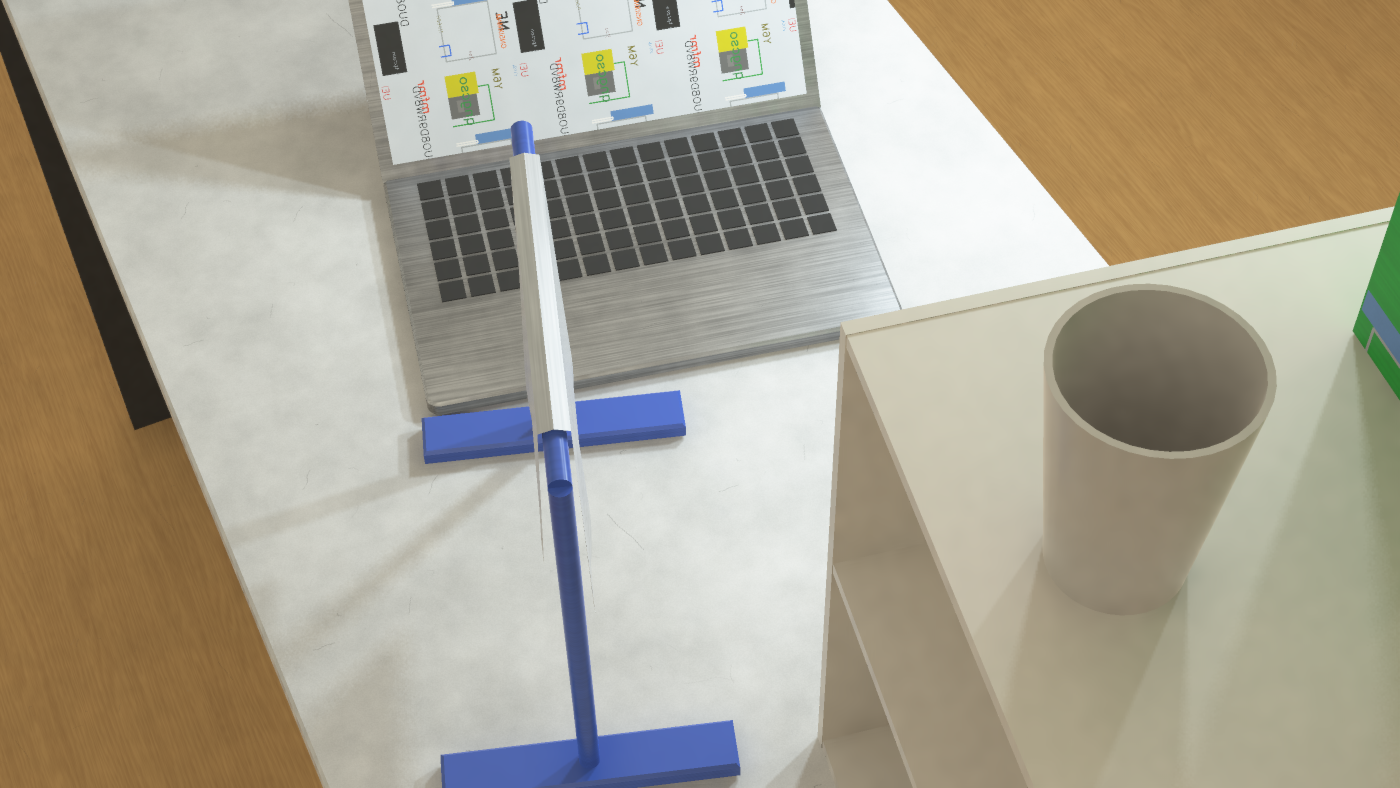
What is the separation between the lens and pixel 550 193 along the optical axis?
4.606ft

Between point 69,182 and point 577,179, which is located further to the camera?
point 69,182

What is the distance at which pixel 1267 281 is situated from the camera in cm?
89.9

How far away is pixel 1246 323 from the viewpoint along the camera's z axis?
2.412ft

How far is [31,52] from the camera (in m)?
1.524

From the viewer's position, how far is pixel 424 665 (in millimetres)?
1181

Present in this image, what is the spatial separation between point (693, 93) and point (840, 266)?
0.577 ft

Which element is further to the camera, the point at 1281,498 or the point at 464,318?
the point at 464,318

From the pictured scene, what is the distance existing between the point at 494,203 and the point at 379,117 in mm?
97

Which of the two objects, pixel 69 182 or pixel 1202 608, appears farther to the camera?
pixel 69 182

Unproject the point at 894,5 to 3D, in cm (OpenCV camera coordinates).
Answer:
(24.4, -48.7, 262.1)

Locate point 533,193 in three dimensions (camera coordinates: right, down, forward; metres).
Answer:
(-0.084, -0.101, 1.052)

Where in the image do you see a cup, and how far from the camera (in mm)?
[1150,399], 782 mm

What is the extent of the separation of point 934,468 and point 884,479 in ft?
0.435

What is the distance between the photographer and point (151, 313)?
4.452 ft

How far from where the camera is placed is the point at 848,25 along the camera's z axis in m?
1.530

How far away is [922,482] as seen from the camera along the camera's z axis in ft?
2.729

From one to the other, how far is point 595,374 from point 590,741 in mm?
280
